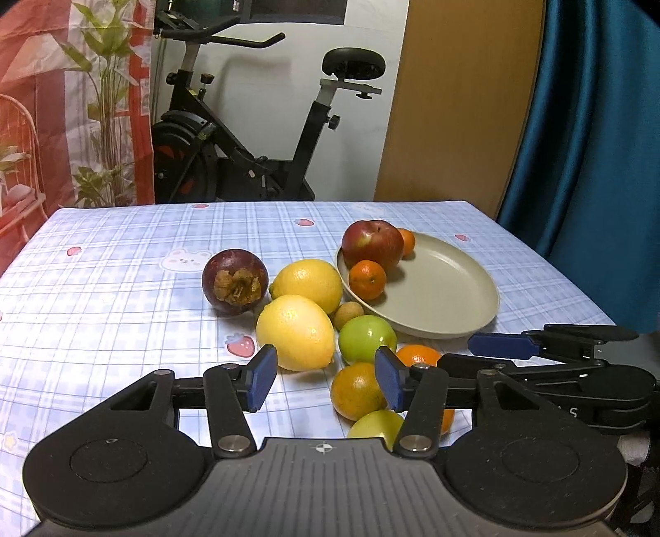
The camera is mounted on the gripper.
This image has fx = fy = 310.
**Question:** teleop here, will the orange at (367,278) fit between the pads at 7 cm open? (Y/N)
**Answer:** Y

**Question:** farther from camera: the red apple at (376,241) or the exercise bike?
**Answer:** The exercise bike

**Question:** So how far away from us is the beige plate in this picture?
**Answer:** 34.2 cm

